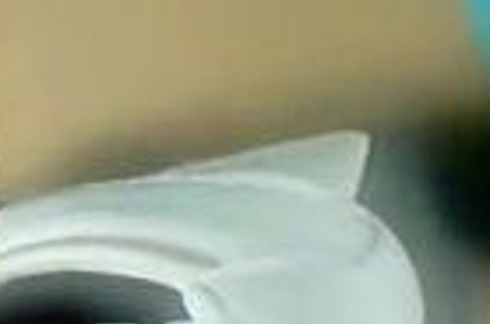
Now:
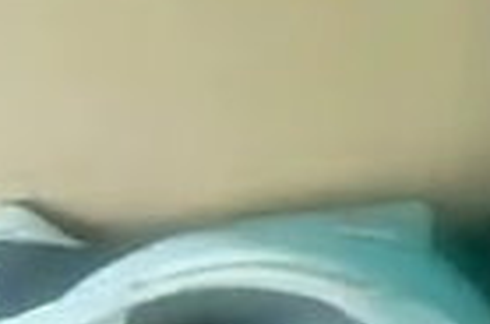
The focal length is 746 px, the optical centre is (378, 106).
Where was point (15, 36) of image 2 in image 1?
[56, 89]
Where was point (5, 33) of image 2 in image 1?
[46, 86]
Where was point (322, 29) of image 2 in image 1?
[301, 70]
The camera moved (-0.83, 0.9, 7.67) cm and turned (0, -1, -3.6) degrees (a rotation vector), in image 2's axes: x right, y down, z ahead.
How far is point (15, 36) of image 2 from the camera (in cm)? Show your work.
In image 1: (56, 89)
Lens distortion: too large to triangulate
Depth: about 27.2 cm
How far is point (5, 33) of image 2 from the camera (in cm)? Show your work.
In image 1: (46, 86)
Lens distortion: too large to triangulate
Depth: about 27.2 cm
